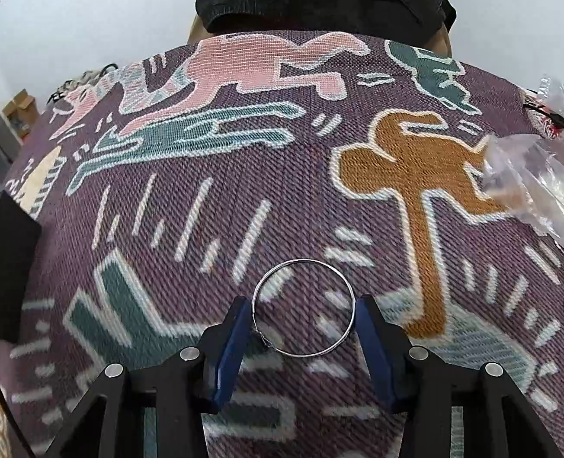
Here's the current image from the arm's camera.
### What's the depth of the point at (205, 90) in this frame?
24.9 cm

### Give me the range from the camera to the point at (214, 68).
26.1 cm

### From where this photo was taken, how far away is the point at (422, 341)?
10.8 cm

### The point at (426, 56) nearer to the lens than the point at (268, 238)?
No

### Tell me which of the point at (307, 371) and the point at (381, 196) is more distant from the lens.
The point at (381, 196)

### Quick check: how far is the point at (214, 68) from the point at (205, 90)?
4.0 cm

